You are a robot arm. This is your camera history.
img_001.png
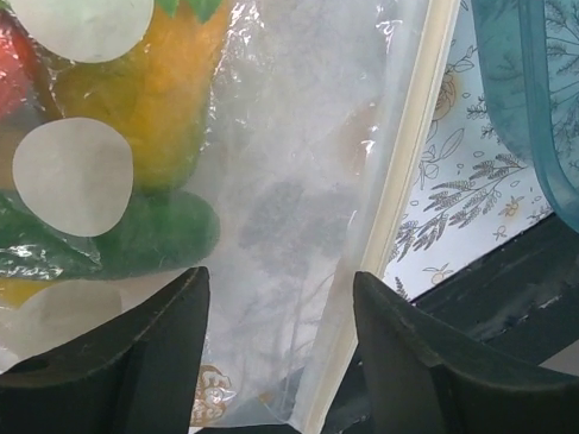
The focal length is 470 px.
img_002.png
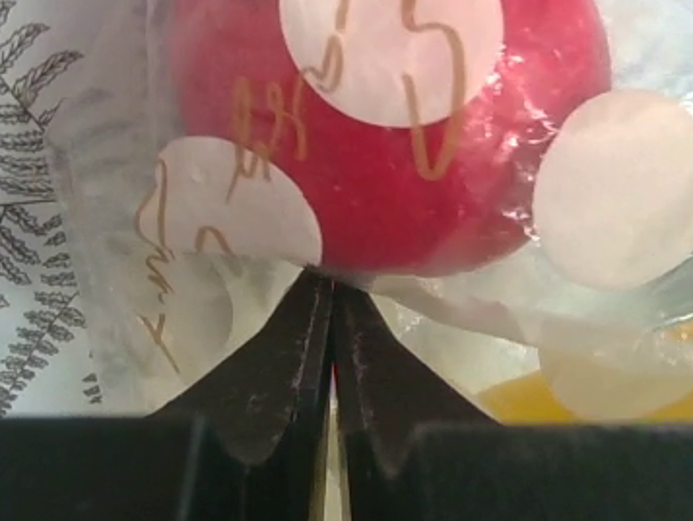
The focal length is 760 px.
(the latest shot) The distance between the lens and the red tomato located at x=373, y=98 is 3.7 inches.
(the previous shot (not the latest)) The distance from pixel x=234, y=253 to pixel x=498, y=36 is 7.2 inches.
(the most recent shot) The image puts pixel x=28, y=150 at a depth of 5.4 inches.
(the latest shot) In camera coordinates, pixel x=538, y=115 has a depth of 3.9 inches.
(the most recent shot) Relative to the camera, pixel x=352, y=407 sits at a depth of 3.4 inches.
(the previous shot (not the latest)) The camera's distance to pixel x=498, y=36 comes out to 9.8 inches.
